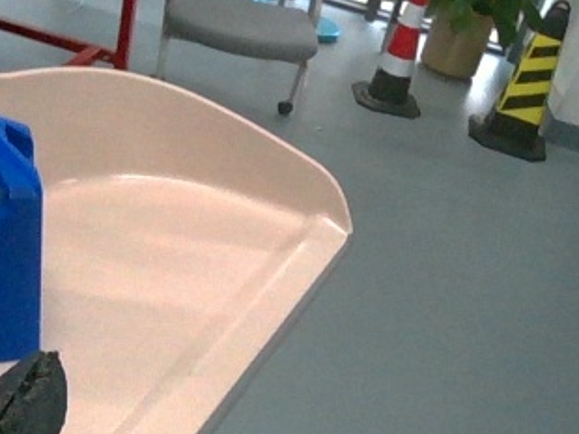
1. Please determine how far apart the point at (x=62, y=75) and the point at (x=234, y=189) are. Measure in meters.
about 0.106m
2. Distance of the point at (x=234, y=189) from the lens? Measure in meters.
about 0.410m
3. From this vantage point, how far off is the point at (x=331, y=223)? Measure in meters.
about 0.406m
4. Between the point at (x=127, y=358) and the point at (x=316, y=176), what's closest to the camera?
the point at (x=127, y=358)
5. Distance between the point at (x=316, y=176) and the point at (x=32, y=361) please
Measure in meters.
about 0.321m
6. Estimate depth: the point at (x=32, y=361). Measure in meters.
about 0.093m
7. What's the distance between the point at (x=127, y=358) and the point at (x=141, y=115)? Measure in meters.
about 0.140m
